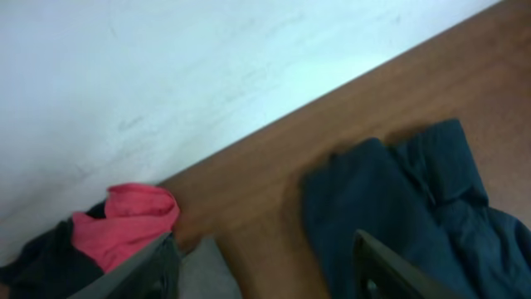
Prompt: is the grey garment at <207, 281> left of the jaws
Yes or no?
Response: Yes.

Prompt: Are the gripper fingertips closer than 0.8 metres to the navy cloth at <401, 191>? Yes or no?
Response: Yes.

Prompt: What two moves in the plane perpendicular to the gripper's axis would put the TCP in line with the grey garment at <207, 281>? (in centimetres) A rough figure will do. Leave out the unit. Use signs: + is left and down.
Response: [9, 28]

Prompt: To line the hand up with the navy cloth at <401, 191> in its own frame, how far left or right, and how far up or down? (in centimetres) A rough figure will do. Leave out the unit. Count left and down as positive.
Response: [-20, 15]

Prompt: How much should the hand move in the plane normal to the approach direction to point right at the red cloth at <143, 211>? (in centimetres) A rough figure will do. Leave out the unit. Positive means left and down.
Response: [22, 23]

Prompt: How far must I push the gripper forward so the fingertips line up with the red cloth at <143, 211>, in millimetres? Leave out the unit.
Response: 307

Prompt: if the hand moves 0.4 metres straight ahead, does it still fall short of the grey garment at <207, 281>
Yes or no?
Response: No.

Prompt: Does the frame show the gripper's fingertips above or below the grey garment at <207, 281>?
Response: Above.

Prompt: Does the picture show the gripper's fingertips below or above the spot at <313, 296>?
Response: Above.

